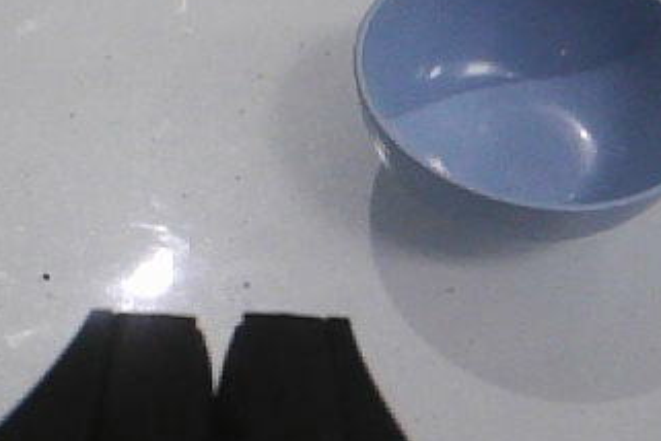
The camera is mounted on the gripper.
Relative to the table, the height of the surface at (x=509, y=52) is 16 millimetres.
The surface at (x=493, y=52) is 15 millimetres above the table.
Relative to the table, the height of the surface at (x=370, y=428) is 247 millimetres.
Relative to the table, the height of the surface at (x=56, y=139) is 0 millimetres.
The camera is 336 millimetres above the table.
